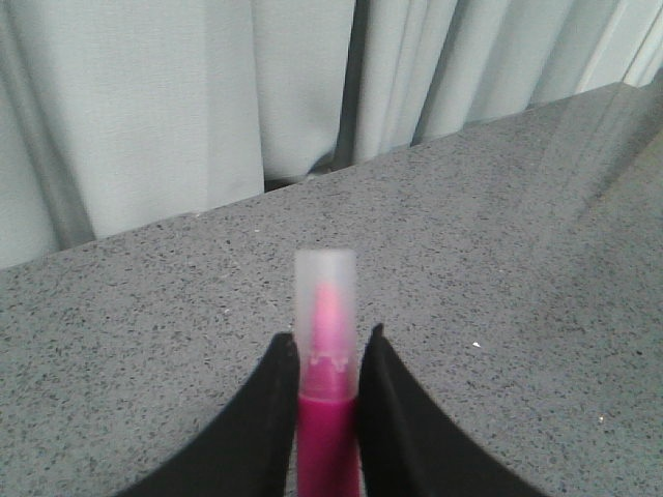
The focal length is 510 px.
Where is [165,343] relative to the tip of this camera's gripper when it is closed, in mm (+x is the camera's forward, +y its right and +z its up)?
(163, -90, -30)

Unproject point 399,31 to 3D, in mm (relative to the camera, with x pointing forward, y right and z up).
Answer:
(402, 53, 154)

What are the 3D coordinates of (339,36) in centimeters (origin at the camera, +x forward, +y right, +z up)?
(39.3, 0.5, 14.7)

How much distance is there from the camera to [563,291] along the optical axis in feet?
1.195

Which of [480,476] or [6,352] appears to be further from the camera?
[6,352]

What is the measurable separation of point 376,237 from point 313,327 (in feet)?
0.900

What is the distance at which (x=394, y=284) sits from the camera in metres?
0.342

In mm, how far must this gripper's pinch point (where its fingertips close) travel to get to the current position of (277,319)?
191

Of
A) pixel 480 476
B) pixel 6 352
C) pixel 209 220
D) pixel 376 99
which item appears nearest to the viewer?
pixel 480 476

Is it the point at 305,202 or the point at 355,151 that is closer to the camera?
the point at 305,202

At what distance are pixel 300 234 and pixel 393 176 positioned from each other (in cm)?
11.9

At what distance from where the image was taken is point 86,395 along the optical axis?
0.820ft

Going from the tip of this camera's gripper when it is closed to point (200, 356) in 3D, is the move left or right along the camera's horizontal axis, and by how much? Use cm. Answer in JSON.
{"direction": "left", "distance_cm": 7.1}

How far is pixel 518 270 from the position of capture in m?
0.373

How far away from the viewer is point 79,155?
0.298m

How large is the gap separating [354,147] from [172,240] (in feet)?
0.683

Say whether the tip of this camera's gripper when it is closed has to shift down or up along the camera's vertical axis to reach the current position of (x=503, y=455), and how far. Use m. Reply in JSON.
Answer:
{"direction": "down", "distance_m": 0.082}

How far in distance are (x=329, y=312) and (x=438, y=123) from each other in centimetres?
45.0

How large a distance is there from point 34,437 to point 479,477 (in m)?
0.233

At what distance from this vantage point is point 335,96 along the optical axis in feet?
1.413

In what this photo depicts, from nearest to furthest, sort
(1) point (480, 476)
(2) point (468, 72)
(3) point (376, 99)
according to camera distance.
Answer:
(1) point (480, 476) < (3) point (376, 99) < (2) point (468, 72)

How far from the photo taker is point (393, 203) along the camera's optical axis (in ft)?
1.352

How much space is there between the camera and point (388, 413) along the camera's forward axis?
0.268 feet

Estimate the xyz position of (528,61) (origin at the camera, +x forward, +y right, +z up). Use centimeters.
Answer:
(55.6, 21.2, 18.0)

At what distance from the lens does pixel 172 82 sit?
0.287m

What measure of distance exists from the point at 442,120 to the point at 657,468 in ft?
1.148
